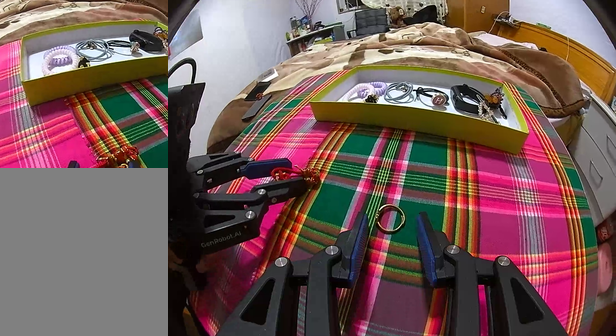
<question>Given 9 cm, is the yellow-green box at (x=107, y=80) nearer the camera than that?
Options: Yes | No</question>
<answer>No</answer>
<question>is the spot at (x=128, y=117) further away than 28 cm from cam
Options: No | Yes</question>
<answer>No</answer>
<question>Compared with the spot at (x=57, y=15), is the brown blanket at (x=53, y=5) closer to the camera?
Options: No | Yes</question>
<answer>No</answer>
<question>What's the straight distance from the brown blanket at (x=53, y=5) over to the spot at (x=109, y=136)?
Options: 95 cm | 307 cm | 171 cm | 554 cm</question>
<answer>95 cm</answer>
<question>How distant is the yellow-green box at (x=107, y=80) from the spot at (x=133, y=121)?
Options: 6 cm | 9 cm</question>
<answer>6 cm</answer>
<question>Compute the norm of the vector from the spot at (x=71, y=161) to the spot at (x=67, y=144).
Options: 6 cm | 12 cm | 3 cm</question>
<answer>3 cm</answer>
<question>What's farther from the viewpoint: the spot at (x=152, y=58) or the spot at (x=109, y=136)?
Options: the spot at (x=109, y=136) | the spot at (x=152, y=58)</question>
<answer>the spot at (x=152, y=58)</answer>
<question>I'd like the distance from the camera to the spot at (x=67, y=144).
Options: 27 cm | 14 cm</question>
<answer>14 cm</answer>
